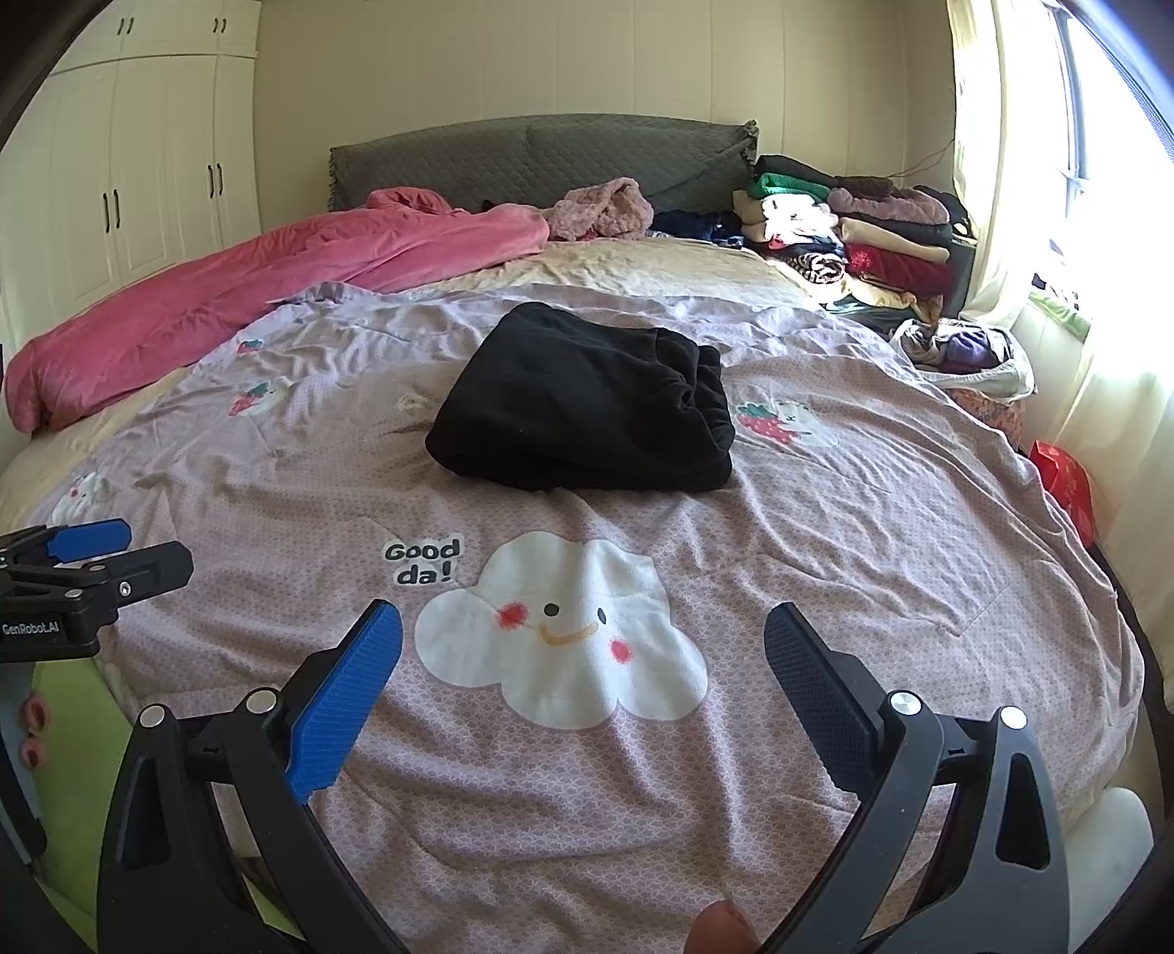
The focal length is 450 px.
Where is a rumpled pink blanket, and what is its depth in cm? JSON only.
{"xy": [257, 293], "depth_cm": 74.0}
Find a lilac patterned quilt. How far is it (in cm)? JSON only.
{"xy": [843, 514], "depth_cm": 26.9}
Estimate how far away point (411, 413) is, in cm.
38.8
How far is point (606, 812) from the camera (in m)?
0.145
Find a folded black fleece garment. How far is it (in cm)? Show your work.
Pixel: (579, 399)
Edge pixels: (456, 380), (734, 438)
Span in pixels = √((734 - 456)² + (438 - 380)²) = 284 px
Actual span ≈ 19.4 cm
Distance = focal length × actual span / span in pixels = 450 × 19.4 / 284 = 30.7 cm
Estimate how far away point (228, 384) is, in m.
0.471
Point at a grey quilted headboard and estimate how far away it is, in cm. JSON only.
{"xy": [527, 158], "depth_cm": 172.2}
